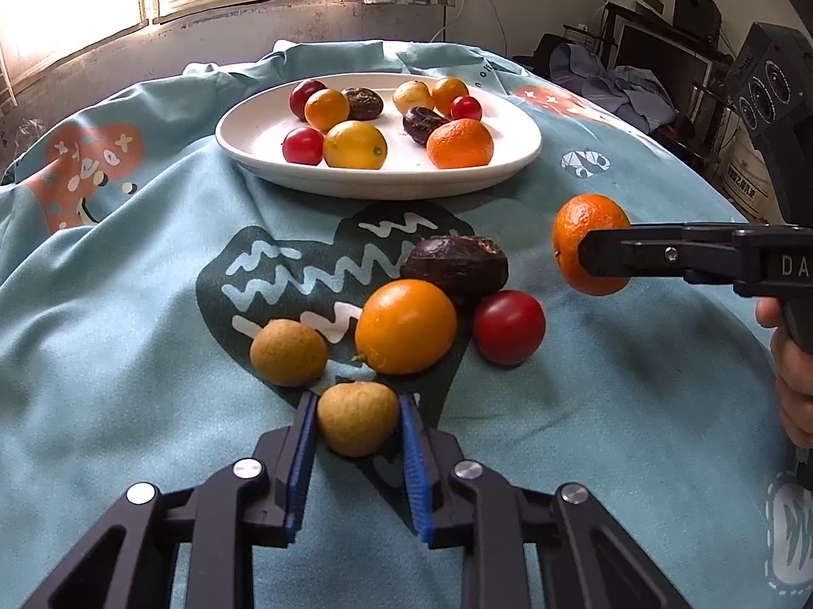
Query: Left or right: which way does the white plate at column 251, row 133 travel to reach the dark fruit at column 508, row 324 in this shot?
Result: right
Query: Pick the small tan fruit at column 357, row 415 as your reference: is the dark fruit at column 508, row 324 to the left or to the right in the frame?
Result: right
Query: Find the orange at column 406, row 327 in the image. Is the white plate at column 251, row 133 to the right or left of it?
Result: left
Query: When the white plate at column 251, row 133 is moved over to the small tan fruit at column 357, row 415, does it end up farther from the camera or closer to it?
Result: closer
